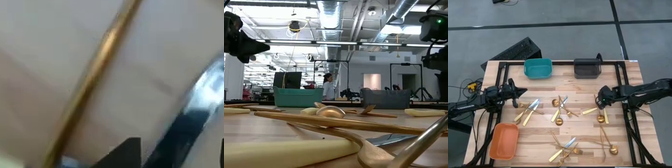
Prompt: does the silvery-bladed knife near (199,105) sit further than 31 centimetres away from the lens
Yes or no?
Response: No

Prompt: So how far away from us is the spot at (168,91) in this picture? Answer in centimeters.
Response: 14.2 centimetres

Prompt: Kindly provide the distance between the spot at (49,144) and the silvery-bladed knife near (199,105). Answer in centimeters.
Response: 7.0 centimetres

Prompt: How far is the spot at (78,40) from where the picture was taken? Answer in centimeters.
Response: 14.7 centimetres

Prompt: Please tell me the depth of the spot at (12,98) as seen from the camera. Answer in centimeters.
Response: 15.2 centimetres

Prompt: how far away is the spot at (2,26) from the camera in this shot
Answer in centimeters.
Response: 15.2 centimetres

